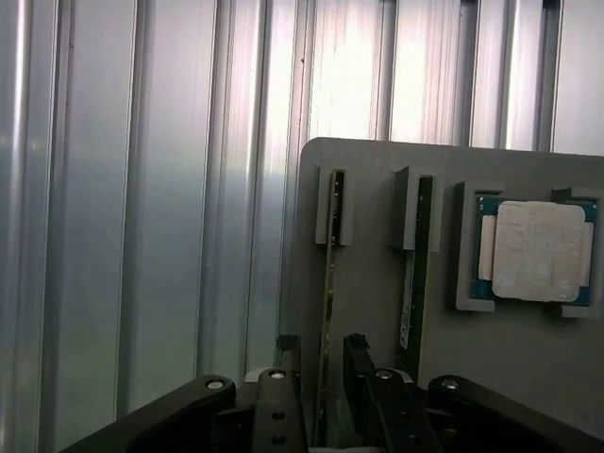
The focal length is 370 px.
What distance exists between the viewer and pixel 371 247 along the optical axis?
17.3 cm

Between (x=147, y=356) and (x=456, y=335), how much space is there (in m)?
0.148

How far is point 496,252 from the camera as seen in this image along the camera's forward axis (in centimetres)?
15.9

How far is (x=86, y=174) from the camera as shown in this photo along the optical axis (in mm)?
181

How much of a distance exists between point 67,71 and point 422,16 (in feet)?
0.579

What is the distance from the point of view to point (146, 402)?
18.0 cm

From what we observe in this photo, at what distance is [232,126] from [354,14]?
81 mm

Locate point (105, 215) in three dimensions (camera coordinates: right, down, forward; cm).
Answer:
(-9.6, -0.8, 18.1)

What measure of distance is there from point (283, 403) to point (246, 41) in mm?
163

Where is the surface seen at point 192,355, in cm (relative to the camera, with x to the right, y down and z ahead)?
(-5.3, 6.0, 18.0)

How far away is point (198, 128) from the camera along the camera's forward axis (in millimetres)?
180

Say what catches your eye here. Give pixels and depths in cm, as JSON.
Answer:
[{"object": "grey holder", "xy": [368, 283], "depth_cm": 17.3}, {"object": "square silver chip", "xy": [538, 250], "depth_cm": 15.8}, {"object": "ram", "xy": [328, 283], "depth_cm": 15.4}]

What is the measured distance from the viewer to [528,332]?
0.172 m

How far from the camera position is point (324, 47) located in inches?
7.07

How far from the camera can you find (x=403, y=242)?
0.155 meters
